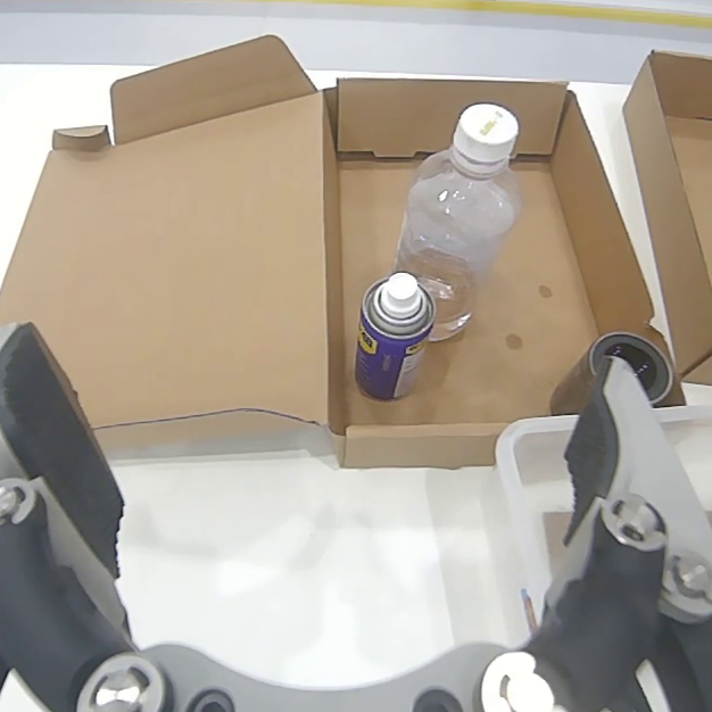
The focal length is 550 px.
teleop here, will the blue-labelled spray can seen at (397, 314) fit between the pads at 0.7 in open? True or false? false
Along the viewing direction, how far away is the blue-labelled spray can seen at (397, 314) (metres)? 0.312
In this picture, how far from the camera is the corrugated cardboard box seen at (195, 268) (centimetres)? 40.8
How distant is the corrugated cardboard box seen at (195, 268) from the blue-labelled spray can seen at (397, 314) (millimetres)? 172
